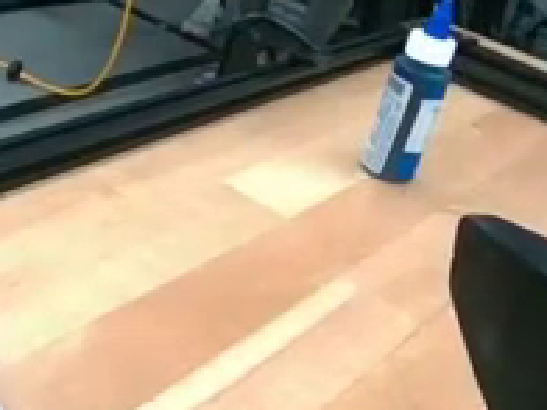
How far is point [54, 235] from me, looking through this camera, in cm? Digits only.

43.1

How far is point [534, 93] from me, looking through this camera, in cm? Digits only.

80.4

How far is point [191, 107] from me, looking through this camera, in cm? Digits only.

58.1

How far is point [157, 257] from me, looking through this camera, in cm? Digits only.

44.1

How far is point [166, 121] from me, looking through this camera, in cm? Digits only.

55.8

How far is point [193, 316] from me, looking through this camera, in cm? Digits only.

41.0

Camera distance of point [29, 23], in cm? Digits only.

275.5

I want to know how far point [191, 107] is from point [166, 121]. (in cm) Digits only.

2.9

